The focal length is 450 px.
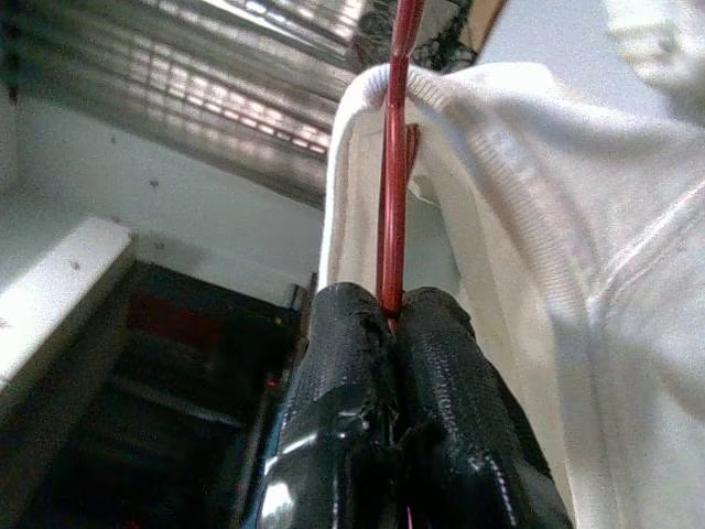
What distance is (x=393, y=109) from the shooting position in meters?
0.10

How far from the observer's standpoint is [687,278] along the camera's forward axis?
0.626 feet

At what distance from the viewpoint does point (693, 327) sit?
18.1cm

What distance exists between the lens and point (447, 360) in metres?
0.07

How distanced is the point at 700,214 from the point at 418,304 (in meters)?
0.18

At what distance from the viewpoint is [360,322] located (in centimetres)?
7.4

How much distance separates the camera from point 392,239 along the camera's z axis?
94 millimetres

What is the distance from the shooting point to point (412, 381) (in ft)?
0.22

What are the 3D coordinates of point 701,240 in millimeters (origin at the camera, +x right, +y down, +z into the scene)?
(151, -8, 192)

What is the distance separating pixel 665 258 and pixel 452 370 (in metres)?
0.18

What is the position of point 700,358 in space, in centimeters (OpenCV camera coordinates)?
(13.6, 3.8, 17.3)

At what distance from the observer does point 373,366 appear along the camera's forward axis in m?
0.06

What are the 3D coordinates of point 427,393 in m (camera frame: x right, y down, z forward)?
(0.011, 0.019, 0.064)

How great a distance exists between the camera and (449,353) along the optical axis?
69 millimetres
